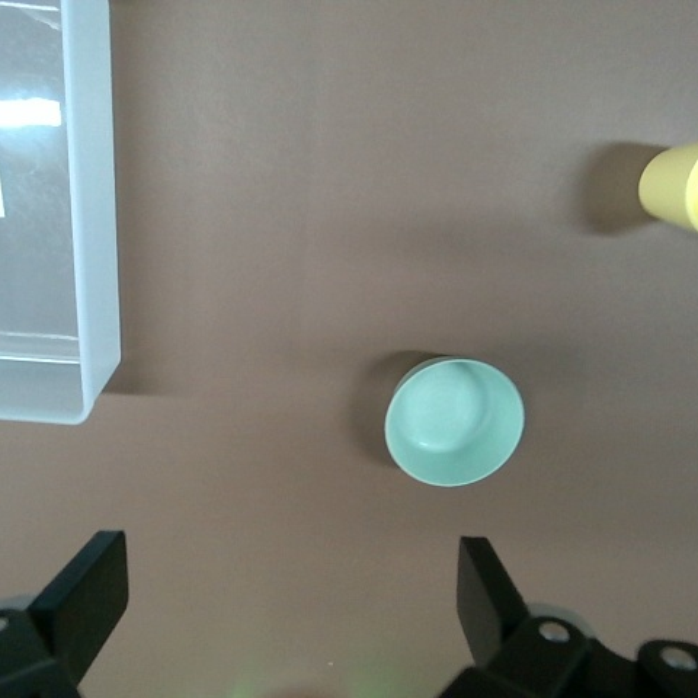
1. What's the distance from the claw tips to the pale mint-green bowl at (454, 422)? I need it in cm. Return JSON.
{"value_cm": 38.5}
